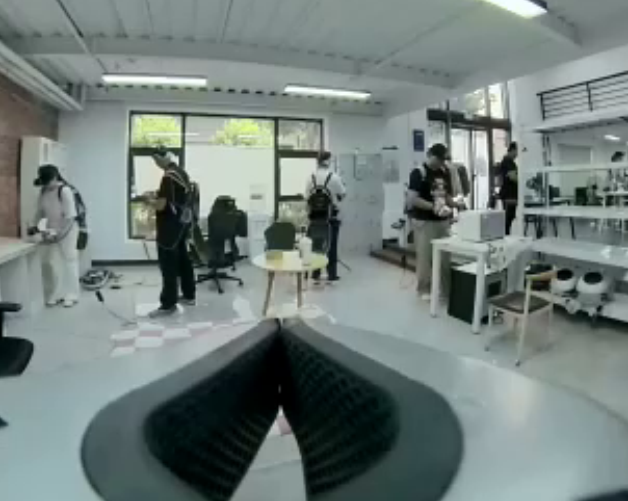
Question: Guess how far pixel (391, 104) is from the lens.
Answer: 6.01m

Question: Need the closer of pixel (152, 121) and pixel (387, 306) to the camera.
Answer: pixel (387, 306)

Question: Camera-to-pixel (377, 148) range?
Answer: 6.55m

Question: What's the camera-distance offset of pixel (400, 206) beyond pixel (502, 44)?
Answer: 3.34m

Question: Tell me how far into the scene pixel (1, 67) sits, measured from the camera.
Answer: 2.09m

Question: What distance is there between pixel (377, 148) and pixel (1, 67)?
Answer: 6.58m

